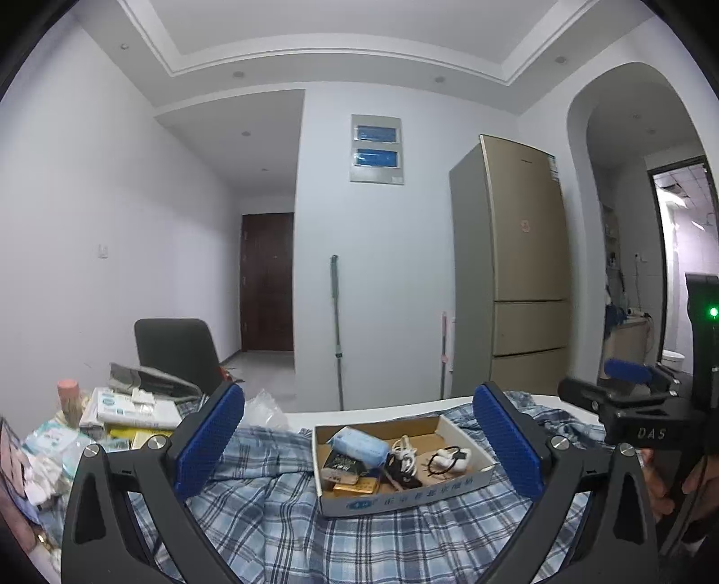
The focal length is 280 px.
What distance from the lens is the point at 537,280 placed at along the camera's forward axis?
44.52 inches

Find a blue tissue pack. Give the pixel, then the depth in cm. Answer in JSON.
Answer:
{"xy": [360, 444], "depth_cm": 34.7}

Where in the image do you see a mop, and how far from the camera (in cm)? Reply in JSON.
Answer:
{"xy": [335, 327], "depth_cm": 154.3}

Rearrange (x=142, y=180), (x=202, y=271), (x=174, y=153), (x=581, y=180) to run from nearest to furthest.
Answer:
(x=581, y=180), (x=142, y=180), (x=174, y=153), (x=202, y=271)

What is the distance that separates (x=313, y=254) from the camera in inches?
60.33

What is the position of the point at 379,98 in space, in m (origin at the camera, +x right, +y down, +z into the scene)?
(0.139, -1.408, 1.517)

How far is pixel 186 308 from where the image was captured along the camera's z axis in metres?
2.404

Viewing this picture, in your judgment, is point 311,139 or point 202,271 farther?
point 202,271

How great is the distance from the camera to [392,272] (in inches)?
62.09

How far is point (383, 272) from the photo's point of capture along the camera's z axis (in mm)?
1573

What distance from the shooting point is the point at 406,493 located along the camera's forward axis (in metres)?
0.273

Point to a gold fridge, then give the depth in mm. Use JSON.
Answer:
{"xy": [517, 268], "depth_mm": 1119}

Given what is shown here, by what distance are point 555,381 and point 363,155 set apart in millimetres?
1726

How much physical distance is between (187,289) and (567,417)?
2.965m

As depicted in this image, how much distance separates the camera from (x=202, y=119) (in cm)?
164.4

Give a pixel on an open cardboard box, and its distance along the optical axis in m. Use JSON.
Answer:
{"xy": [403, 494], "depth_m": 0.272}

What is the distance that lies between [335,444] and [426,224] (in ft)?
4.826

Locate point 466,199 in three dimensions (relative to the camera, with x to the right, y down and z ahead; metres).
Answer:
(0.585, -0.569, 1.358)

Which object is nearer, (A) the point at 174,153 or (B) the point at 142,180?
(B) the point at 142,180

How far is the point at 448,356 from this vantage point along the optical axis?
1.623 m

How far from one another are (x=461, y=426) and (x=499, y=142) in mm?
1304

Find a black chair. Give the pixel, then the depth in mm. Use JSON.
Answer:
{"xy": [175, 350], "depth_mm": 850}

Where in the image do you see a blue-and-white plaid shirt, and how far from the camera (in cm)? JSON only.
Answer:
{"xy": [279, 507], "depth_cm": 26.2}
